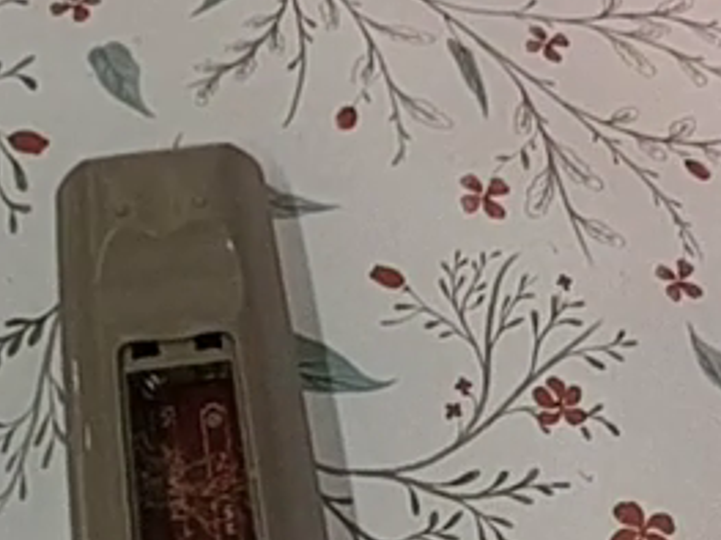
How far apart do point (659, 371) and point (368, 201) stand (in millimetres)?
82

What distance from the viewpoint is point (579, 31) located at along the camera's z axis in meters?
0.274

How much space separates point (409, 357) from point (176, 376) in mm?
56

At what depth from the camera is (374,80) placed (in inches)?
10.02

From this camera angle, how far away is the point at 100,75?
0.248m

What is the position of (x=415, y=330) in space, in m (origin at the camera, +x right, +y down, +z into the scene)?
(0.013, 0.014, 0.215)

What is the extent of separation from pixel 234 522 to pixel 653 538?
0.304 feet

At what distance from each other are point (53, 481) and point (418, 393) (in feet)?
0.269

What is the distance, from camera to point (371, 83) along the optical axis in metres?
0.254

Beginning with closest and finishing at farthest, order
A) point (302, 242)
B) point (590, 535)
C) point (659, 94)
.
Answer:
point (590, 535), point (302, 242), point (659, 94)

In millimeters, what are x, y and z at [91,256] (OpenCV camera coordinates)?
(-57, -3, 194)

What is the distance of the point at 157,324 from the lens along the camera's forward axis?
0.610ft

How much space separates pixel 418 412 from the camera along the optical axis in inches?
8.05

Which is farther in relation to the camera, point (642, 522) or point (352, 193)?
point (352, 193)

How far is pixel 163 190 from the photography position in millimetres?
204

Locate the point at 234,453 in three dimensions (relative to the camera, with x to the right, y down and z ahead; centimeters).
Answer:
(-2.4, 3.5, 17.6)

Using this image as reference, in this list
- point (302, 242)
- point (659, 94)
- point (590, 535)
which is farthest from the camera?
point (659, 94)

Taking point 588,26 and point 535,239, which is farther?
point 588,26

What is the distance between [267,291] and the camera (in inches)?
7.74

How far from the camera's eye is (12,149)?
9.12 inches

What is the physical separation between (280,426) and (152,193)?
61 millimetres

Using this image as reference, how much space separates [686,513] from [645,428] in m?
0.022
